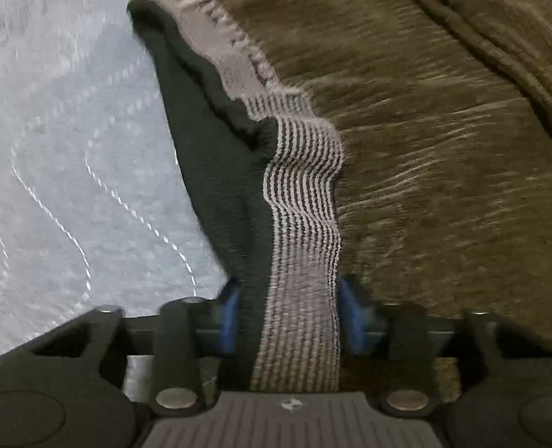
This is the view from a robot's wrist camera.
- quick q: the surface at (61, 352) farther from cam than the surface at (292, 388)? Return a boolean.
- False
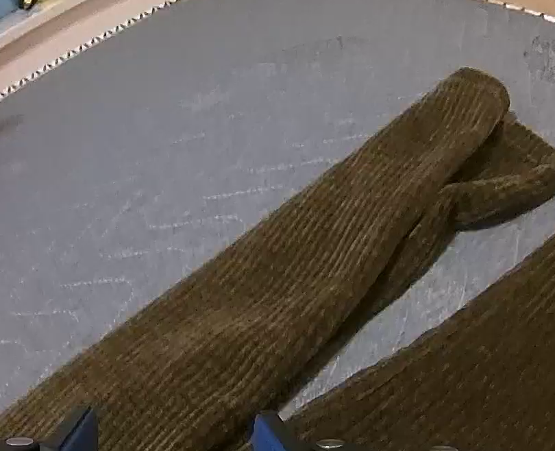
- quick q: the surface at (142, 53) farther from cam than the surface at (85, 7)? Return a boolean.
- False
